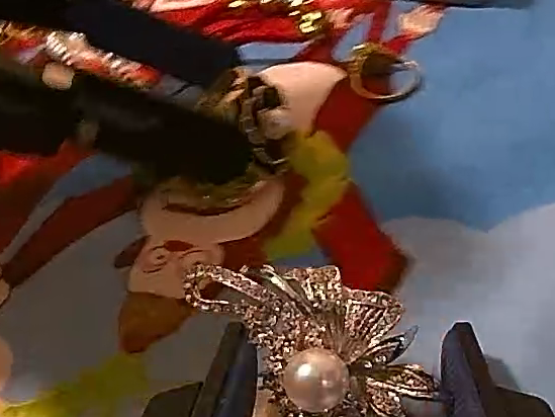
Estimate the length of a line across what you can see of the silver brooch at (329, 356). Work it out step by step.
Actual size ≈ 3.0 cm
Opposite edges: (267, 396), (401, 312)
Size in the image = √((401 - 267)² + (396 - 312)²) = 158 px
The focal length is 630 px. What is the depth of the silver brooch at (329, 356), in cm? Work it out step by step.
Depth = focal length · actual size / size in the image = 630 · 3.0 / 158 = 12.0 cm
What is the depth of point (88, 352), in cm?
15.0
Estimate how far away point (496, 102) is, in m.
0.188
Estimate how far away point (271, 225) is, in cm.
16.9
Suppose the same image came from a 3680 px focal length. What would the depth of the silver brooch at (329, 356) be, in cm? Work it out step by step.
Depth = focal length · actual size / size in the image = 3680 · 3.0 / 158 = 69.9 cm
